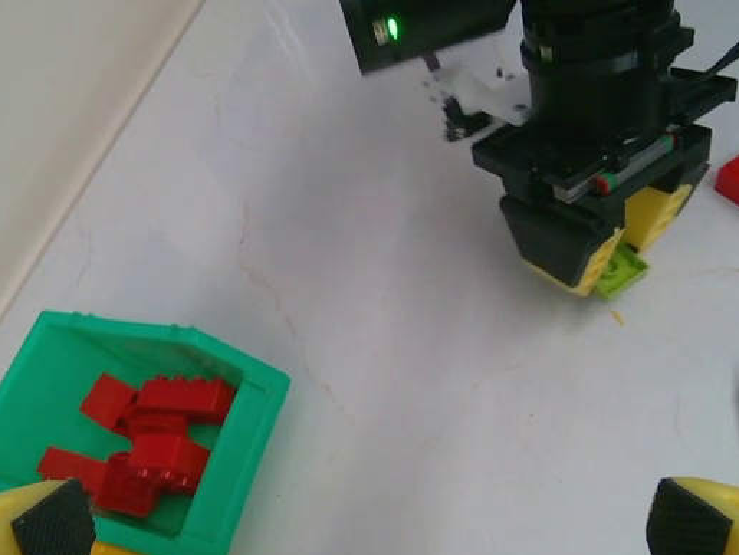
Input: Give me the direct distance from pixel column 43, row 7 to the green bin at column 256, row 387. Report lengths in centimeters. Answer in JSON.
Output: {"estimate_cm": 48.3}
Input: Range to the green bin at column 256, row 387? Report lengths in centimeters. Answer in JSON.
Output: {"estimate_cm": 34.1}
Input: Which has the lower depth value, pixel column 516, row 456 or pixel column 360, row 281? Answer in JSON.
Output: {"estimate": "pixel column 516, row 456"}
Input: What distance separates pixel column 495, row 258 from the camera? Report lengths in centimeters. Answer in JSON.
Output: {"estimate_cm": 38.1}
Input: Looking at this photo, what's the depth of pixel column 86, row 370? Report lengths in centimeters. Answer in JSON.
Output: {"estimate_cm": 40.1}
Input: Is pixel column 43, row 7 nearer than 90 cm to the camera or not? Answer in JSON.
Output: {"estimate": true}
Input: Less than 83 cm between the lens and pixel column 492, row 327? Answer in JSON.
Output: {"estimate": true}
Input: Between pixel column 46, row 439 and pixel column 495, row 258, how far is it? Report lengths in centimeters. Answer in JSON.
Output: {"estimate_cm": 33.2}
